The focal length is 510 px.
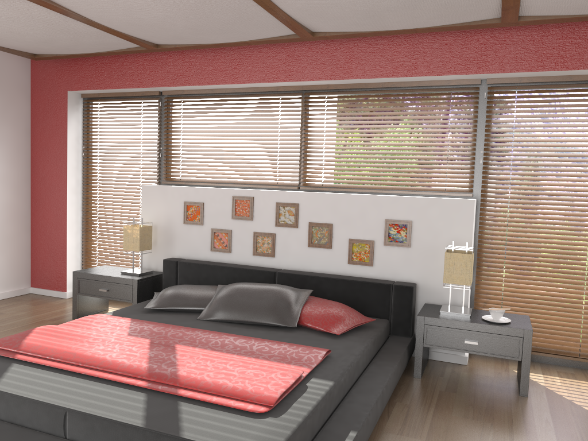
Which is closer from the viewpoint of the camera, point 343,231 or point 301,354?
point 301,354

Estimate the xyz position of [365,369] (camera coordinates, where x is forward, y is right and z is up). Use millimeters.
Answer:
(3080, 432, -901)

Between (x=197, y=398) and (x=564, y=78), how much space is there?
324cm

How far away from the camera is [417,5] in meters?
2.95

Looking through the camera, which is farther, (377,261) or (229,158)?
(229,158)

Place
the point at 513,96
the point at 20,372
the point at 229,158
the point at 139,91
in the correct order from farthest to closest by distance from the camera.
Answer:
the point at 139,91 → the point at 229,158 → the point at 513,96 → the point at 20,372

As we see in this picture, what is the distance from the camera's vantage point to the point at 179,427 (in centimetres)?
197

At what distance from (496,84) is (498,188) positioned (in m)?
0.78

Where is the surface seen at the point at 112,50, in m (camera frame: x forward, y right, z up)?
(4.49, -1.60, 1.49)

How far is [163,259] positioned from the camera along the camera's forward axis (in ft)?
14.5

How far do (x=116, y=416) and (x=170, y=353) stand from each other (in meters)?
0.62

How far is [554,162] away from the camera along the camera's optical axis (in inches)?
147

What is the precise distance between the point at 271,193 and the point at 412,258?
4.10ft

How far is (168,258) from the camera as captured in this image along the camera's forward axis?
4.62 metres

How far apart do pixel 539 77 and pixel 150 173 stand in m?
3.49

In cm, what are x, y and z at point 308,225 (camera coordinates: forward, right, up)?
(411, 11, -4)

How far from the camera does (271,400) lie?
7.07 ft

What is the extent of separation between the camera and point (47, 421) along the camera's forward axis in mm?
2130

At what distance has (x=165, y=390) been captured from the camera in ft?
7.42

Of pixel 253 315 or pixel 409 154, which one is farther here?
pixel 409 154

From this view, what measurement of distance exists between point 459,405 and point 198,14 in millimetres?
2903

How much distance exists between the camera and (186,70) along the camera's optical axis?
457cm

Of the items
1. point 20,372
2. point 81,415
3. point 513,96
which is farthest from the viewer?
point 513,96
